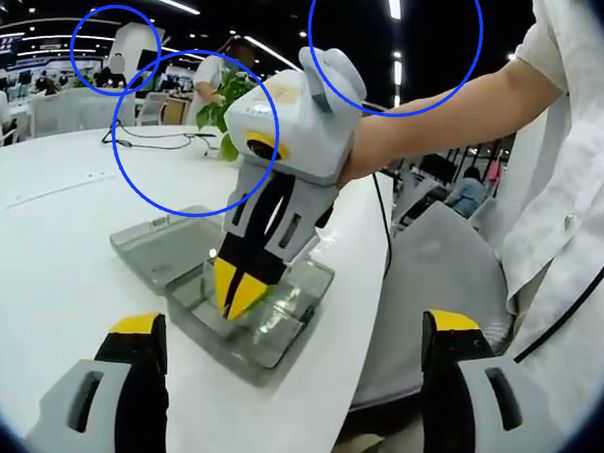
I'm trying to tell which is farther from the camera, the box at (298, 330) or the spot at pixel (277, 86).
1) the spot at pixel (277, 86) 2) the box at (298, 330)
2)
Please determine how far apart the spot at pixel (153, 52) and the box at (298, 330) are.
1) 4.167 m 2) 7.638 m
1)
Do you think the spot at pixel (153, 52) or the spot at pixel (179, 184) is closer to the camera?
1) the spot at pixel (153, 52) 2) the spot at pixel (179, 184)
2)
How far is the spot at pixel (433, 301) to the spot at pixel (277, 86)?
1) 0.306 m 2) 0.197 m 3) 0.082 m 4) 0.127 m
1)
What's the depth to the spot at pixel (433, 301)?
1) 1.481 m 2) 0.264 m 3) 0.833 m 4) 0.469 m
2)
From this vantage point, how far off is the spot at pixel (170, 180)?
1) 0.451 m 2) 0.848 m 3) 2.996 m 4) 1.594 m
1)
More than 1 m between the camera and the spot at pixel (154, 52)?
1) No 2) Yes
2)
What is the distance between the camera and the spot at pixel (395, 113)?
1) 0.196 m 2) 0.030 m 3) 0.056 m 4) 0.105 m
1)
